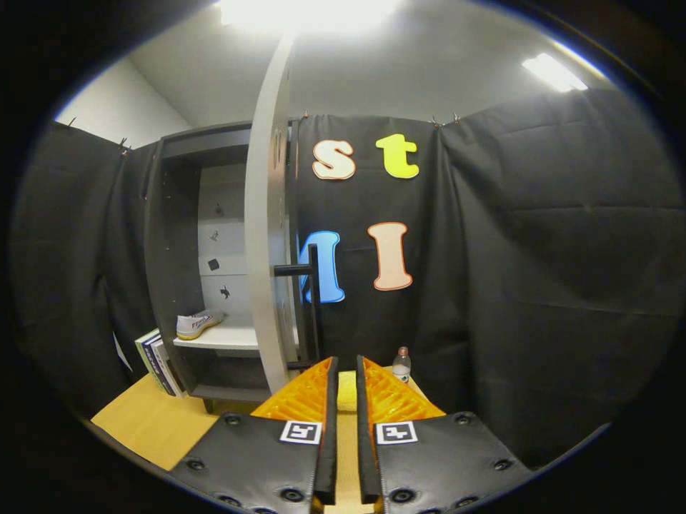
range to the spot at pixel (x=383, y=425) ... 63 mm.
foreground pick, the spot at pixel (x=313, y=113) vs the spot at pixel (x=510, y=235) ... The spot at pixel (x=510, y=235).
the spot at pixel (x=294, y=130) depth value ... 456 mm.
